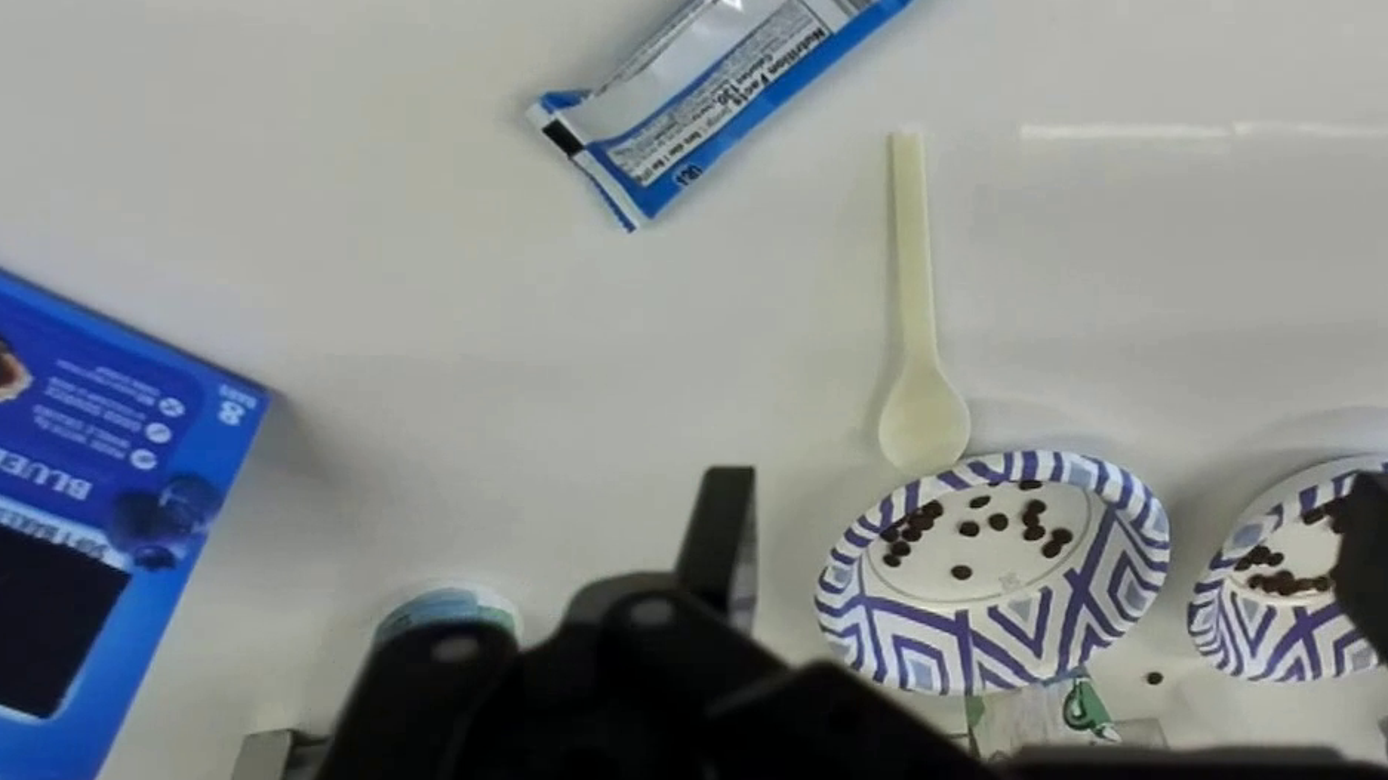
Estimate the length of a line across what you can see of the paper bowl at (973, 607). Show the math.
True span: about 14.5 cm
Edge pixels: (817, 595), (1167, 551)
Span in pixels = sqrt((1167 - 817)^2 + (595 - 551)^2) = 353 px
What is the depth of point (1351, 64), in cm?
35.4
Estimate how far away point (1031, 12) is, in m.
0.330
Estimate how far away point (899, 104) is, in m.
0.344
